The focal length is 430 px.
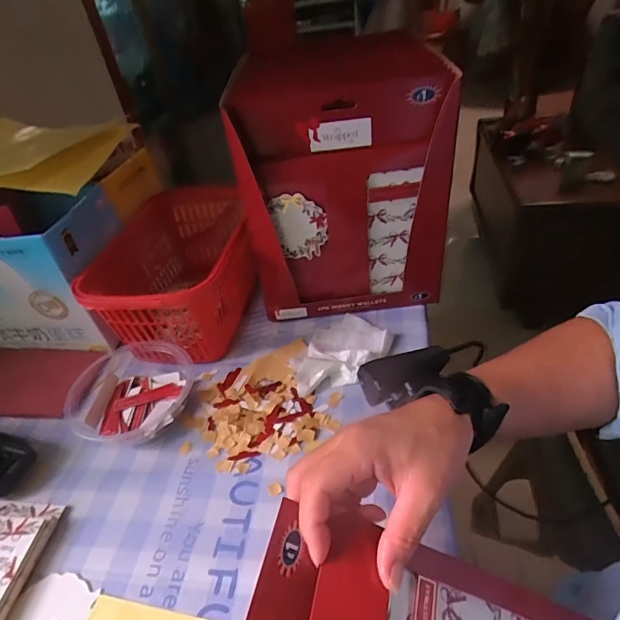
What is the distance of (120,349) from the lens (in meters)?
0.495

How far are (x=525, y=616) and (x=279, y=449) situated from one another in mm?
207

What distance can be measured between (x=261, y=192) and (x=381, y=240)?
5.24 inches

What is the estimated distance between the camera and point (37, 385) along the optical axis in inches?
18.37

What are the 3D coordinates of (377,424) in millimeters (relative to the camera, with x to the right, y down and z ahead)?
(42, 71, 269)

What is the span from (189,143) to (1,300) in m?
1.113

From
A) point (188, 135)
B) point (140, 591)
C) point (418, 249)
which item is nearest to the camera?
point (140, 591)

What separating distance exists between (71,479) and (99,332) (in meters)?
0.163

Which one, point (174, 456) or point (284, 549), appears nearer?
point (284, 549)

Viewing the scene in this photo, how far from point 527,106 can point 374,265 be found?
1.849 metres

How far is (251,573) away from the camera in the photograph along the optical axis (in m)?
0.309

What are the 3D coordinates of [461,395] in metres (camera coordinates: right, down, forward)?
(0.103, 0.058, 0.294)

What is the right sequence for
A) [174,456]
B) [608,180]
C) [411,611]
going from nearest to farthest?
[411,611] → [174,456] → [608,180]

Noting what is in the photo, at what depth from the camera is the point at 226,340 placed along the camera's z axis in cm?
46.8

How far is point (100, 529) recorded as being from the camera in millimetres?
347

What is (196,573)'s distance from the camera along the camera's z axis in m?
0.314

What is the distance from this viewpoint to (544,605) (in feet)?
0.935

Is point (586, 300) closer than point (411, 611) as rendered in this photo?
No

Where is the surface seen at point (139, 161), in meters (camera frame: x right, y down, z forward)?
(-0.211, -0.183, 0.534)

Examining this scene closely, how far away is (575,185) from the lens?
3.985 ft

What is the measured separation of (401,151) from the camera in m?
0.402

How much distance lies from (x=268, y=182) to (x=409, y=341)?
0.216m

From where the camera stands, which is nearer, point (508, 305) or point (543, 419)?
point (543, 419)
